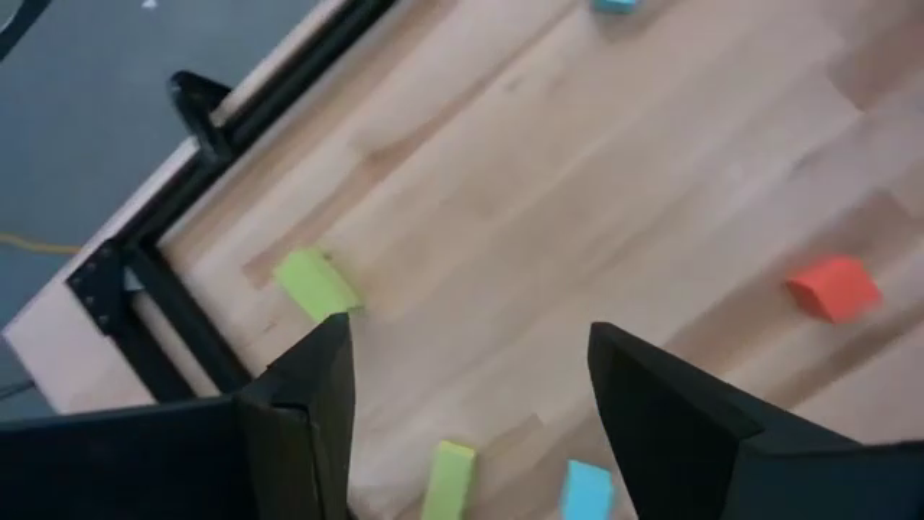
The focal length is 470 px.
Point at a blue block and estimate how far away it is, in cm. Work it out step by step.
Pixel: (588, 496)
Opposite edges: (563, 489), (614, 498)
Apparent size = √((614 - 563)² + (498 - 489)²) = 52 px
Real size ≈ 3.5 cm
Distance from the camera = focal length · real size / apparent size = 470 · 3.5 / 52 = 31.6 cm
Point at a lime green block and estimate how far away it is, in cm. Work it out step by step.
Pixel: (309, 279)
Opposite edges: (299, 302), (335, 270)
Apparent size = √((335 - 299)² + (302 - 270)²) = 48 px
Real size ≈ 3.4 cm
Distance from the camera = focal length · real size / apparent size = 470 · 3.4 / 48 = 33.3 cm
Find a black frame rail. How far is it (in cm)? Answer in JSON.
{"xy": [126, 257], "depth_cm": 36.6}
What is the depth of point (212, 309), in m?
0.375
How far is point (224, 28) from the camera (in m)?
1.288
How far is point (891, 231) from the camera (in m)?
0.294
